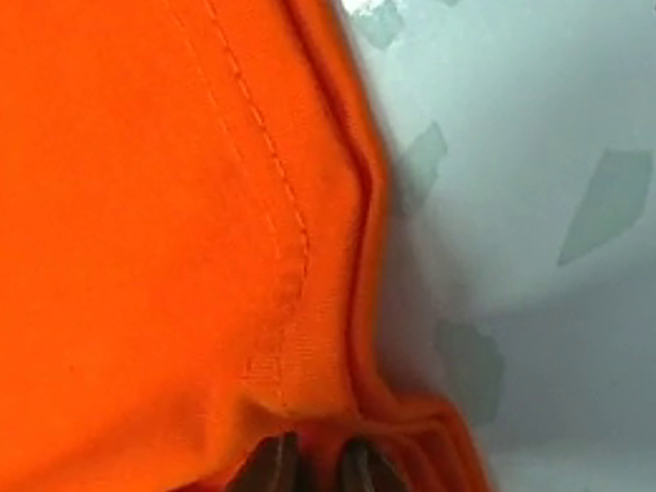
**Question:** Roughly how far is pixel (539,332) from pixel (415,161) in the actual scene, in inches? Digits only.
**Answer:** 1.2

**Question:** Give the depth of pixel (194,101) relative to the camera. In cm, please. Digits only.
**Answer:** 14.5

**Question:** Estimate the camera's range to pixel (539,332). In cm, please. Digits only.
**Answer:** 13.8

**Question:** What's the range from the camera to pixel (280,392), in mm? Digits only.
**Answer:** 151

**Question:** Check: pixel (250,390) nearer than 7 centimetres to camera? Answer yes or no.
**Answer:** No.

